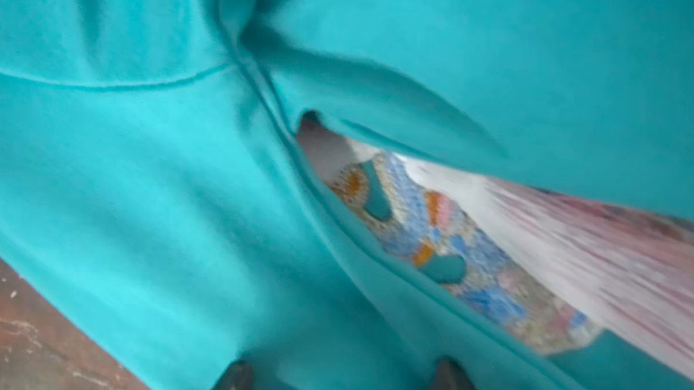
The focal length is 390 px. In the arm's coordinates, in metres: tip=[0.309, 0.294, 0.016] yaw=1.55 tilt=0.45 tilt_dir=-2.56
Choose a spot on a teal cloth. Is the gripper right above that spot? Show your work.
Teal cloth: at (591, 5)
Going straight down, the gripper lands at: (335, 377)
Gap right in the picture ≈ 0.052 m
Gap up in the picture ≈ 0.079 m
Picture right, in the arm's axes = (cos(yaw), sin(yaw)) = (cos(1.55), sin(1.55)) = (0.021, 1.000)
Picture up, in the arm's axes = (-sin(yaw), cos(yaw)) = (-1.000, 0.021)
Move = gap right × picture right + gap up × picture up = 0.052 × (0.021, 1.000) + 0.079 × (-1.000, 0.021) = (-0.078, 0.054) m
New position = tip + move = (0.309, 0.294) + (-0.078, 0.054) = (0.231, 0.348) m
Length of the move = √((-0.078)² + 0.054²) = 0.095 m
Lined up (within 0.02 m)? 0.095 ≥ 0.02, so no
